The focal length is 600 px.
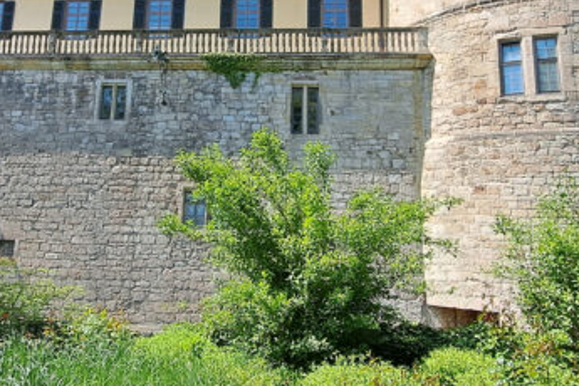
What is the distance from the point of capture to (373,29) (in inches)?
650

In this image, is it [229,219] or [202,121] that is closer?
[229,219]

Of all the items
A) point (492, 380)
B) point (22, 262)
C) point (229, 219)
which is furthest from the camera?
point (22, 262)

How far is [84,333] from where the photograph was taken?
370 inches

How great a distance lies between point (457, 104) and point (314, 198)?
310 inches

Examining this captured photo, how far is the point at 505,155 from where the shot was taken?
15.0 m

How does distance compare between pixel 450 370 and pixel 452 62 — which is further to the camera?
pixel 452 62

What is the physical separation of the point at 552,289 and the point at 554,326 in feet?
1.59

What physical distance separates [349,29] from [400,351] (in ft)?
31.4

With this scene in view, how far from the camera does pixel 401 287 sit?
9.62m

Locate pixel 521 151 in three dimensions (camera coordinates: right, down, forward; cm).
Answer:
(512, -105, 1484)

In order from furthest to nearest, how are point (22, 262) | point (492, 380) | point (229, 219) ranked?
point (22, 262) → point (229, 219) → point (492, 380)

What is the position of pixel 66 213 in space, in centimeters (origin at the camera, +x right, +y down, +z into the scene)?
(-614, 58, 1598)

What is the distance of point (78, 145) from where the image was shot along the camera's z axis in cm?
1625

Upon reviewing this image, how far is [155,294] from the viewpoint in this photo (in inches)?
628

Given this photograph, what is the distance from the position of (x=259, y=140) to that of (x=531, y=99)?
783 cm

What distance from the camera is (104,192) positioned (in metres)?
16.1

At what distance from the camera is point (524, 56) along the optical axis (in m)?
15.1

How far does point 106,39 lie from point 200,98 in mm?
3384

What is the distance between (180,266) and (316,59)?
6.66 metres

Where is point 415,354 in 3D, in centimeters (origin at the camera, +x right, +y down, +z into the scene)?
(173, 229, 976)

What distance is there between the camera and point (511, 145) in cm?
1493

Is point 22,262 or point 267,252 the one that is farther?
point 22,262
